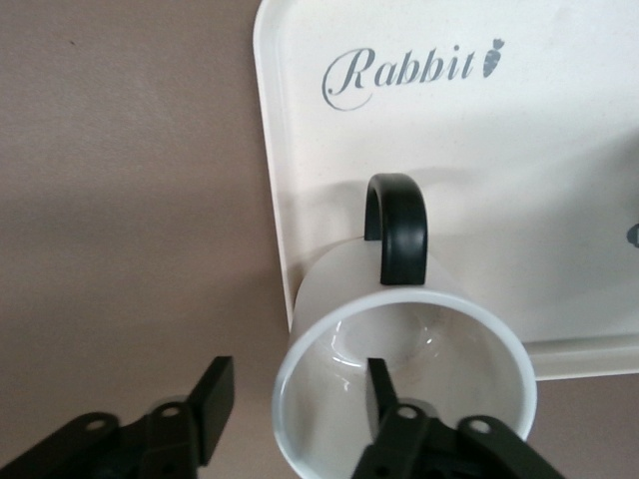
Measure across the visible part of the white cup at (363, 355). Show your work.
Real size ≈ 7.8 cm
Edges: (278, 374), (504, 325)
Apparent size = √((504 - 278)² + (374 - 325)²) = 231 px
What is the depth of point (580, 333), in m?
0.23
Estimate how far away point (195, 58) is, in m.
0.19
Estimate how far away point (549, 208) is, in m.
0.20
